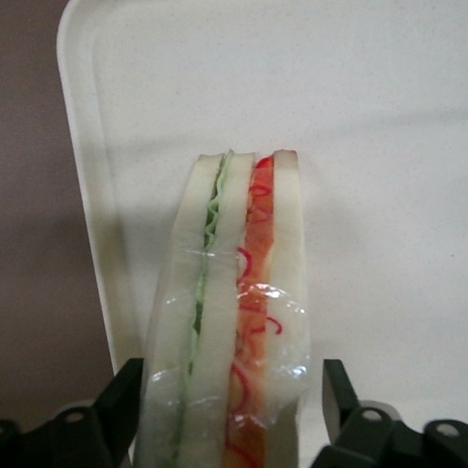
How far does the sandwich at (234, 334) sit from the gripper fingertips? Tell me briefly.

0.040 m in a straight line.

